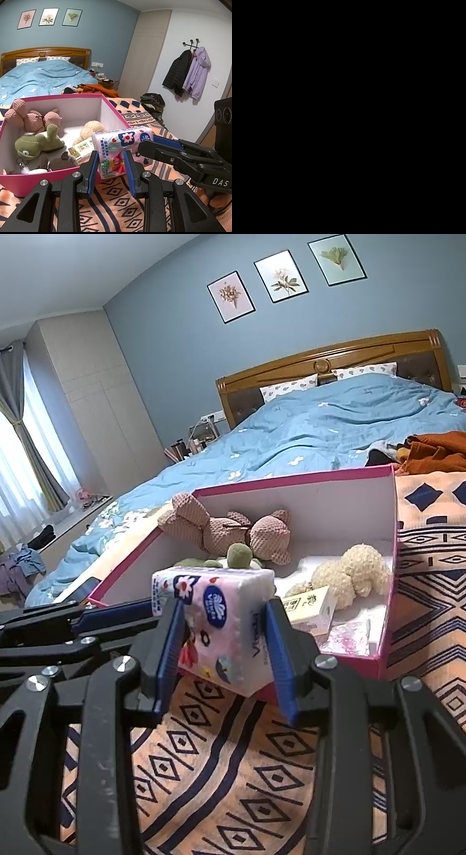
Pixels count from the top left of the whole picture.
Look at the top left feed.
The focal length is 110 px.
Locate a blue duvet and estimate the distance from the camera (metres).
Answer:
(39, 78), 0.966 metres

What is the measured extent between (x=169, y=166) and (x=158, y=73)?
5.526 ft

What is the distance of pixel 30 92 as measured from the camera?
605mm

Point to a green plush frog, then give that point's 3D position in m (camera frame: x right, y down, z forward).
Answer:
[38,142], at (-0.173, 0.057, 0.197)

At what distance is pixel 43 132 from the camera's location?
22.1 cm

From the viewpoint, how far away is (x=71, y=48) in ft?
5.204

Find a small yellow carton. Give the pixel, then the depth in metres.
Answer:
(80, 149), 0.235 metres

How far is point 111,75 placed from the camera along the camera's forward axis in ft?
7.685

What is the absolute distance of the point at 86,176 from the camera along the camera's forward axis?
0.238 feet

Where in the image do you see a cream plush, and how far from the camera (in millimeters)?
[90, 130], 303 millimeters

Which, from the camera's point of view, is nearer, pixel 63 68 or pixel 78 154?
pixel 78 154

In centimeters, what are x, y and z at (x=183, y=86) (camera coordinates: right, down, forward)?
(84.6, -38.6, 116.1)

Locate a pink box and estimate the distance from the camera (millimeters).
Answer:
(43, 176), 110 millimeters

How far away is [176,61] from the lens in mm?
1289

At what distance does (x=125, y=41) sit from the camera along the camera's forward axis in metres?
1.997

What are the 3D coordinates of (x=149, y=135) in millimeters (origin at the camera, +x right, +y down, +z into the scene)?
(43, 24, 135)

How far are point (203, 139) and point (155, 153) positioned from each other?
1.491 meters

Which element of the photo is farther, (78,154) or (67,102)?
(67,102)

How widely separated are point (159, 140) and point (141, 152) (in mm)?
34

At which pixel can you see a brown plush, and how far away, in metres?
(61, 162), 0.180 metres

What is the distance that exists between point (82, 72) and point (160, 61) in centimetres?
126.3

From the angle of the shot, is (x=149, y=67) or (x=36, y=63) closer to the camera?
(x=36, y=63)

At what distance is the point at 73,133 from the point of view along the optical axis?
32.1 centimetres
